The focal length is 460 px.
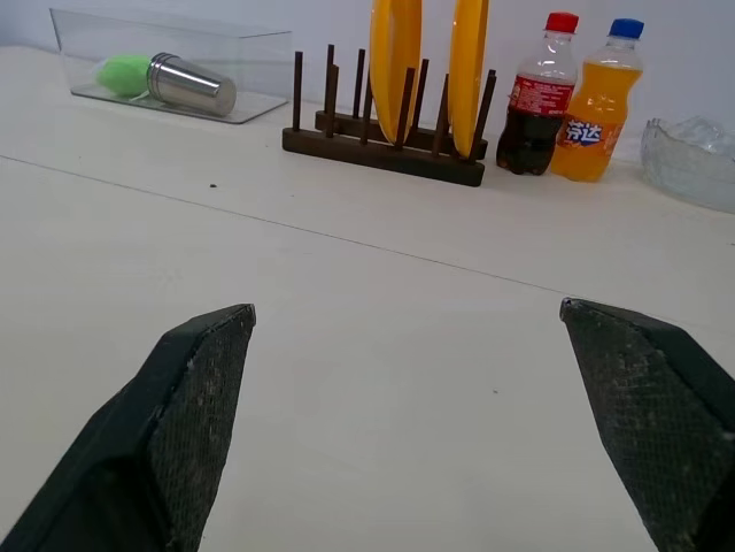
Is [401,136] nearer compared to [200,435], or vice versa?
[200,435]

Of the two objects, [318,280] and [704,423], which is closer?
[704,423]

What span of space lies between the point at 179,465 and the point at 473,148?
0.416m

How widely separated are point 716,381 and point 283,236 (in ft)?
0.887

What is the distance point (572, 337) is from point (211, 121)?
1.700ft

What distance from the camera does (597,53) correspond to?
46.3cm

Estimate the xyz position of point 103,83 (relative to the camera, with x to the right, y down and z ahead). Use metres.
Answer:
(-0.304, -0.228, 0.535)

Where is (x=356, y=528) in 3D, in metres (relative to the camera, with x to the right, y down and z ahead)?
(-0.001, 0.079, 0.141)

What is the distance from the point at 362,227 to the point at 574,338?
24.9 cm

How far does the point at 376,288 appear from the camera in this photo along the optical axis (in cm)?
26.9

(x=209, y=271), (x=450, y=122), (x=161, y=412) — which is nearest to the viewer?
(x=161, y=412)

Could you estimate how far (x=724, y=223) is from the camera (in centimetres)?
44.3

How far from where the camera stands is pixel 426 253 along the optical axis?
12.28 inches

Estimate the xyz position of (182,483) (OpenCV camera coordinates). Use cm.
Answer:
(-2.6, 3.0, 6.6)

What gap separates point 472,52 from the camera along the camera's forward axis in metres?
0.374

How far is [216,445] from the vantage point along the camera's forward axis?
80 mm

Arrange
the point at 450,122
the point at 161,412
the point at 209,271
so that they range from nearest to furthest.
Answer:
the point at 161,412 → the point at 209,271 → the point at 450,122

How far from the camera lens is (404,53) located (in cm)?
39.8

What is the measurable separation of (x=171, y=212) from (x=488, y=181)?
304 millimetres

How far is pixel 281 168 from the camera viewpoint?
0.427m

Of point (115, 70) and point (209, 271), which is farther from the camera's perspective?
point (115, 70)

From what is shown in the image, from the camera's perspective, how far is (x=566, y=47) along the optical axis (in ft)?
1.436

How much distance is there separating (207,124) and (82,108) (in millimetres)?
145
